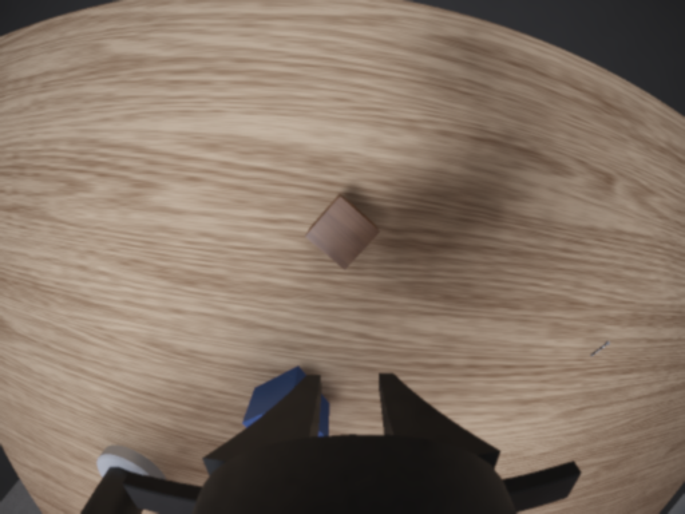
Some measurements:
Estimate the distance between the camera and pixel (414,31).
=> 20.2 cm.
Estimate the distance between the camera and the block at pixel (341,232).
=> 20.5 cm.
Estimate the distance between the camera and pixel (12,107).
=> 20.0 cm.
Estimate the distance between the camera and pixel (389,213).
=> 23.4 cm.
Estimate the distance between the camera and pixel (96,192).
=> 22.5 cm.
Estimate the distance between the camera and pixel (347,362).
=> 26.2 cm.
